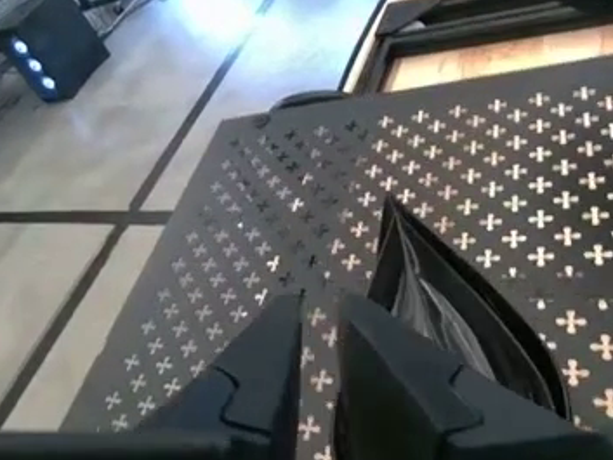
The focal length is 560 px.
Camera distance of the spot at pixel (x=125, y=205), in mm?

approx. 2170 mm

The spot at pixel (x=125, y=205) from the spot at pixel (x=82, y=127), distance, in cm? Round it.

approx. 92 cm

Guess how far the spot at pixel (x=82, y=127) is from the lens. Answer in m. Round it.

approx. 2.84 m

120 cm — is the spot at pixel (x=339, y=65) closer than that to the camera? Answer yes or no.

no

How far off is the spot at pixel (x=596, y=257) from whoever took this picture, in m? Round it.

approx. 0.17 m

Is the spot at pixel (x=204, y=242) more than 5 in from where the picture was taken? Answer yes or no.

yes

